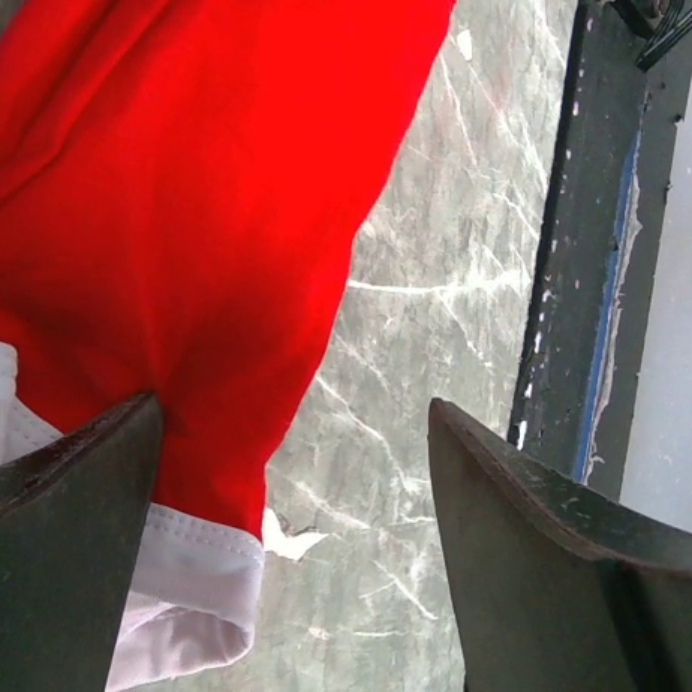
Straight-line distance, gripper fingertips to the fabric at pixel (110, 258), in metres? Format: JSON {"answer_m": 0.053}
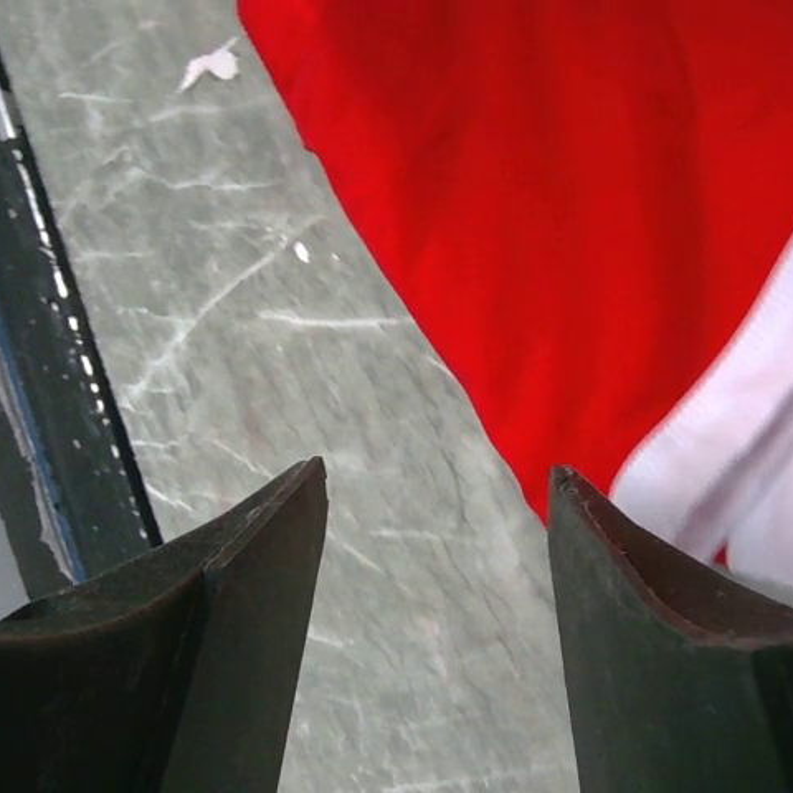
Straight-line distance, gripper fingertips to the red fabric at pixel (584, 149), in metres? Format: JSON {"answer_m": 0.104}
